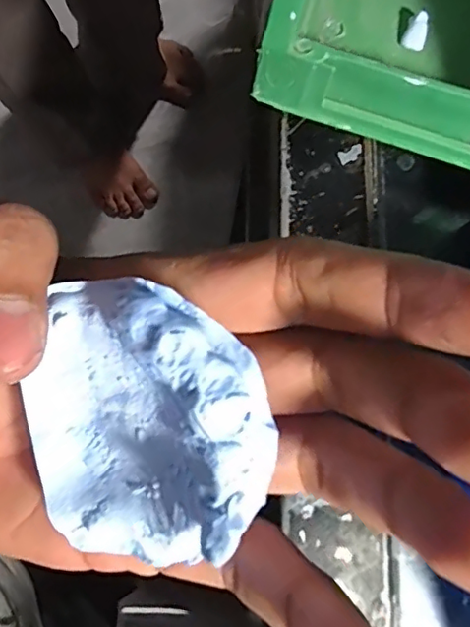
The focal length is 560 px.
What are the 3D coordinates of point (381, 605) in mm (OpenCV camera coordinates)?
(44, 88, 182)

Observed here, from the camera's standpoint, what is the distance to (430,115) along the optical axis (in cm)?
17.8

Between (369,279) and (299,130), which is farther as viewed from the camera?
(299,130)

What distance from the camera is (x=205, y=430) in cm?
10.5

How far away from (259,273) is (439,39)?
140mm

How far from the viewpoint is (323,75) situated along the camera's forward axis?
0.545 feet

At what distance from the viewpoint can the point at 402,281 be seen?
0.359 feet

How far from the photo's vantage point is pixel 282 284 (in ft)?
0.404

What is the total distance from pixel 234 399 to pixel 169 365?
1.4 centimetres

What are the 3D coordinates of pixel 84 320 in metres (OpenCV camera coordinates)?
(-0.033, 0.001, 0.120)

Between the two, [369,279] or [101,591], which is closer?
[369,279]

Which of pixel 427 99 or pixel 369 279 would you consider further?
pixel 427 99

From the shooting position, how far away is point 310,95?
17.7 centimetres

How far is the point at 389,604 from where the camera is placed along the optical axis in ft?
0.599

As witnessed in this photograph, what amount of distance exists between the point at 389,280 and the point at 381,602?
0.119 m

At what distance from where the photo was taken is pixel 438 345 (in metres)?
0.107

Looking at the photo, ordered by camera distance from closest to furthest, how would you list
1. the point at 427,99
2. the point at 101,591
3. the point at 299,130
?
1. the point at 427,99
2. the point at 299,130
3. the point at 101,591

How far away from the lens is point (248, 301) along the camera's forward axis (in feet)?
0.411

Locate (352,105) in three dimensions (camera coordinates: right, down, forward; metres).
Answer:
(0.037, -0.068, 0.179)

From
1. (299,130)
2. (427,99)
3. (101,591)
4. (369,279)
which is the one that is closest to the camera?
(369,279)

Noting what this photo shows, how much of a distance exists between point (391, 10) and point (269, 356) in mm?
153

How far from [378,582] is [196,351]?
0.119 metres

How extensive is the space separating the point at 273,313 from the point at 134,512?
5.3 centimetres
